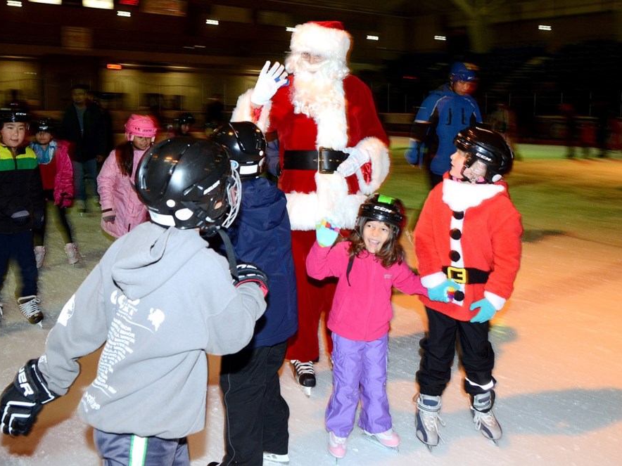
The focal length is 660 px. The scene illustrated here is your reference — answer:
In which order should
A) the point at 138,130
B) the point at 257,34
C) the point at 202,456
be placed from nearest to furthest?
1. the point at 202,456
2. the point at 138,130
3. the point at 257,34

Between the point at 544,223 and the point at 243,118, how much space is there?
546 centimetres

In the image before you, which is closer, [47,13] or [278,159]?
[278,159]

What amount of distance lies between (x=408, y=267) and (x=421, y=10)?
3439 centimetres

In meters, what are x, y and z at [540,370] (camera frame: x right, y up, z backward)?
(1.31, -0.78, -3.76)

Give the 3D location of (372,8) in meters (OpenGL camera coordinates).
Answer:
(3.13, 11.45, -33.49)

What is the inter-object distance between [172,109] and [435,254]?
71.5 ft

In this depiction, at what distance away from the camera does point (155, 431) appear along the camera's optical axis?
5.87 feet

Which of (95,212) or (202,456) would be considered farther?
(95,212)

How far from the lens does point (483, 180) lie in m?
2.88

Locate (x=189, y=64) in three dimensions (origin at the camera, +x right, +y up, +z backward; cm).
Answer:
(-495, 689, -2680)

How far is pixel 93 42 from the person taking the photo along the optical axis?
2499 cm

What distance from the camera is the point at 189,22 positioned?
2799 centimetres

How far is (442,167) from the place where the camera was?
510 cm

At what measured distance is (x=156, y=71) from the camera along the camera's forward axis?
25187 millimetres

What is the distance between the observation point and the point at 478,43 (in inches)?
1193

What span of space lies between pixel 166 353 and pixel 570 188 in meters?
10.1

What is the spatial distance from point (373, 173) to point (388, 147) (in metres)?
0.28

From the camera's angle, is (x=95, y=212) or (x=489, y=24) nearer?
(x=95, y=212)

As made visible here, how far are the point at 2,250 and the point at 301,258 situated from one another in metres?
2.10

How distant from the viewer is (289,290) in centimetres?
263

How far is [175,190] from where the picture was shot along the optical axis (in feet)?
5.78

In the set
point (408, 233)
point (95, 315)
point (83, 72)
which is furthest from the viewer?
point (83, 72)
